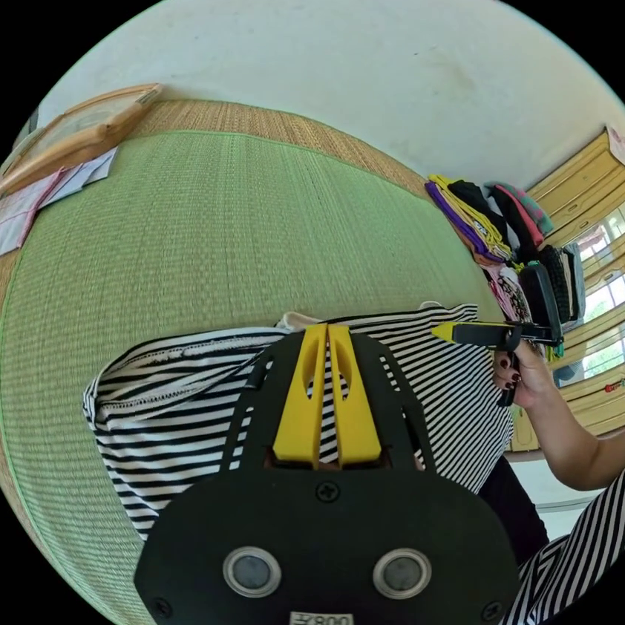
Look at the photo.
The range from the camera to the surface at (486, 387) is 39.8 centimetres.
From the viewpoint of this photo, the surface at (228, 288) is 26.5 centimetres away.
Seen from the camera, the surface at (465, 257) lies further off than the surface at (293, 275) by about 45.0 centimetres.
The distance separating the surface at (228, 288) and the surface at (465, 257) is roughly 95.6 centimetres.
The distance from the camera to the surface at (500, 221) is 68.2 centimetres.
